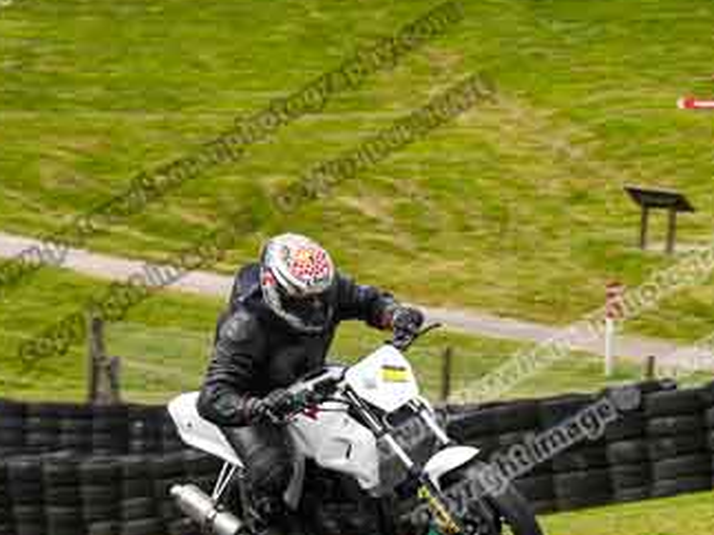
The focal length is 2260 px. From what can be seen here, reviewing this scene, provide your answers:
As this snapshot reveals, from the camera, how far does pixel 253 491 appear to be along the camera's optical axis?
41.3ft

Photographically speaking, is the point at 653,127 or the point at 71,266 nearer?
the point at 71,266

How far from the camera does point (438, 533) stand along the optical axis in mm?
12015

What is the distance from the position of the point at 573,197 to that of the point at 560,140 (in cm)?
419

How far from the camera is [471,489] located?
11.5m

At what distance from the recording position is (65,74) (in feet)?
200

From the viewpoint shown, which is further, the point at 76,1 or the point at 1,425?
the point at 76,1

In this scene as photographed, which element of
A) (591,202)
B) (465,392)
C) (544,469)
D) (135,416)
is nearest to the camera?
(544,469)

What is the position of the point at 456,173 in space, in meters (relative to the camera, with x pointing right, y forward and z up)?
(2.32, 52.86, 2.19)

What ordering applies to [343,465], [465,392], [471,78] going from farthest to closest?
1. [471,78]
2. [465,392]
3. [343,465]

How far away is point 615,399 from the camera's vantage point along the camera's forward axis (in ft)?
61.5

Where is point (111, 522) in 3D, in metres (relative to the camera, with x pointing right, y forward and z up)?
(-2.29, 21.02, -2.38)

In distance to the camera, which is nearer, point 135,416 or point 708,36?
point 135,416

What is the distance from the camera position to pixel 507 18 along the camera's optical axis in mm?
64950

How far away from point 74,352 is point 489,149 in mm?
17814

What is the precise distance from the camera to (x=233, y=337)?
40.9 feet

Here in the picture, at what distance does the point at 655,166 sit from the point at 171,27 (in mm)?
17367

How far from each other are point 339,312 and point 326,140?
1675 inches

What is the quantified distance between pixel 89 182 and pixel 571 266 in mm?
12709

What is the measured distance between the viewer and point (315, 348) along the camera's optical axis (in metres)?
12.6

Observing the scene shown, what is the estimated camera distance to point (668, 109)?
57.0 m

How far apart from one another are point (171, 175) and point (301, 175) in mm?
3106

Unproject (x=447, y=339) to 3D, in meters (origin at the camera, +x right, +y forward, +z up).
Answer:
(1.59, 39.55, -1.26)
